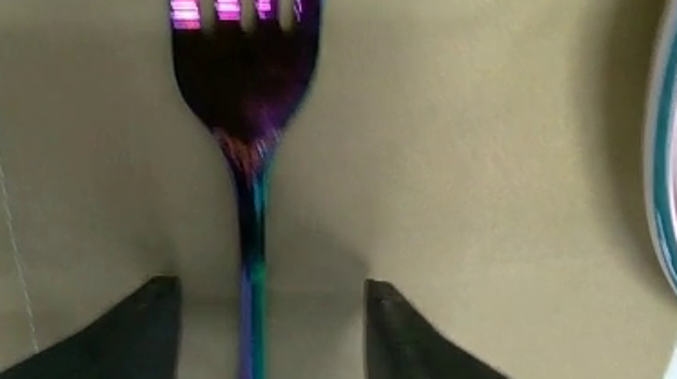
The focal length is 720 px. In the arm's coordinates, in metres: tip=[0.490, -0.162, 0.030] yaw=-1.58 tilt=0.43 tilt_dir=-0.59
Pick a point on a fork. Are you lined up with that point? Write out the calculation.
Fork: pixel (242, 73)
Spot straight below the gripper: (266, 287)
Error right in the image ~ -0.003 m
Error up in the image ~ 0.048 m
Image right, in the arm's axes = (cos(yaw), sin(yaw)) = (cos(-1.58), sin(-1.58)) = (-0.009, -1.000)
Image up, in the arm's axes = (-sin(yaw), cos(yaw)) = (1.000, -0.009)
Move = error right * image right + error up * image up = -0.003 * (-0.009, -1.000) + 0.048 * (1.000, -0.009) = (0.048, 0.003) m
Target = tip + move = (0.490, -0.162) + (0.048, 0.003) = (0.538, -0.159) m
Distance to move = sqrt(0.048**2 + 0.003**2) = 0.048 m
Lined up (within 0.02 m)? 0.048 >= 0.02, so no
